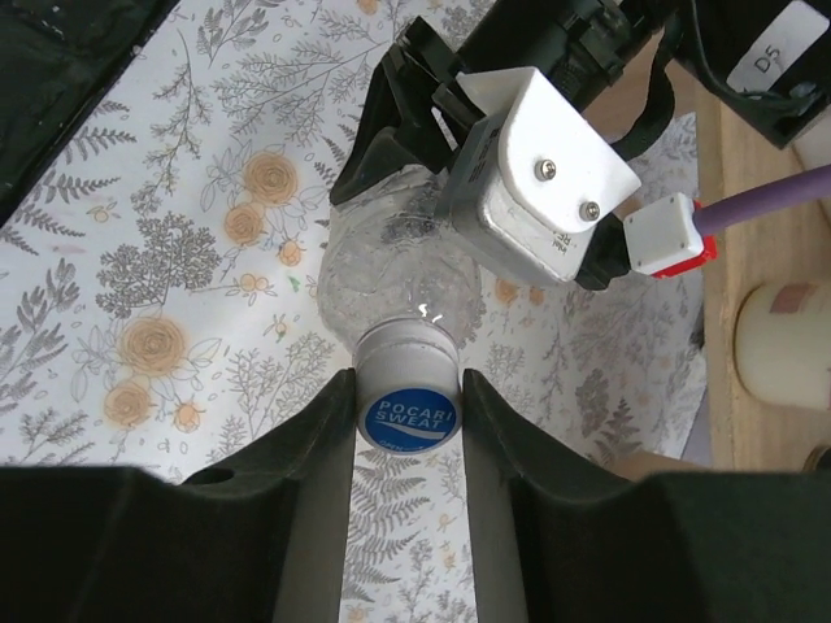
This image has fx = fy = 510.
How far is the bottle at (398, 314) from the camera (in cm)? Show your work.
Real size ≈ 5.3 cm
Edges: (337, 335), (480, 287)
Size in pixels = √((480 − 337)² + (335 − 287)²) = 151 px
Depth = focal length × real size ÷ size in pixels = 510 × 5.3 ÷ 151 = 17.9 cm
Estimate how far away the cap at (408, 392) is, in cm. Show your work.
Real size ≈ 3.8 cm
Edges: (402, 320), (413, 452)
Size in pixels = √((413 − 402)² + (452 − 320)²) = 132 px
Depth = focal length × real size ÷ size in pixels = 510 × 3.8 ÷ 132 = 14.7 cm
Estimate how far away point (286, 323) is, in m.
0.391
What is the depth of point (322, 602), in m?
0.103
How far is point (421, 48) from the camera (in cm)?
21.2
